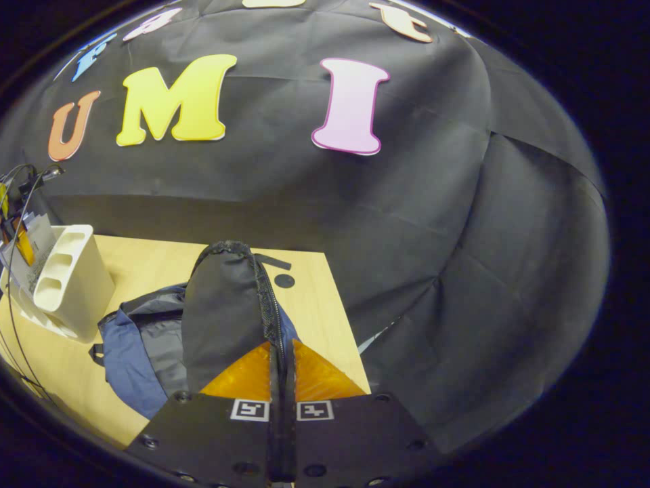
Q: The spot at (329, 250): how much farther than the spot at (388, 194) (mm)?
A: 107
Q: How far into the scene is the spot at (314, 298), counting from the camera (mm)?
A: 555
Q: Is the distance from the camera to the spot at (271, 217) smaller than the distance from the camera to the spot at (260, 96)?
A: No.
